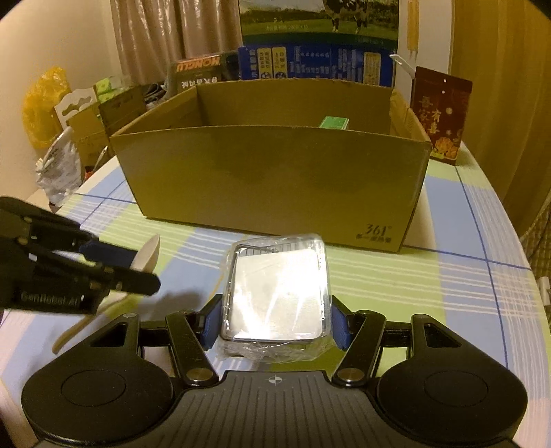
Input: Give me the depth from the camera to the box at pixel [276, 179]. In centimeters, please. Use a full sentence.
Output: The estimated depth of the box at pixel [276, 179] from the camera is 22.7 centimeters.
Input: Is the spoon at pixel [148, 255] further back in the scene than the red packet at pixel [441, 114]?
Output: No.
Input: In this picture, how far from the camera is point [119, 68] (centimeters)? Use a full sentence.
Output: In camera coordinates, point [119, 68] has a depth of 132.1 centimeters.
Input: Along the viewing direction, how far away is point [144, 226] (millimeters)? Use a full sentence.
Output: The estimated depth of point [144, 226] from the camera is 316 millimeters.
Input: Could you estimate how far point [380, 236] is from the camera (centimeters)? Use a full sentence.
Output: Relative to the camera, point [380, 236] sits at a depth of 24.3 centimeters.
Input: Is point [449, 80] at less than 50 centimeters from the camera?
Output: Yes.
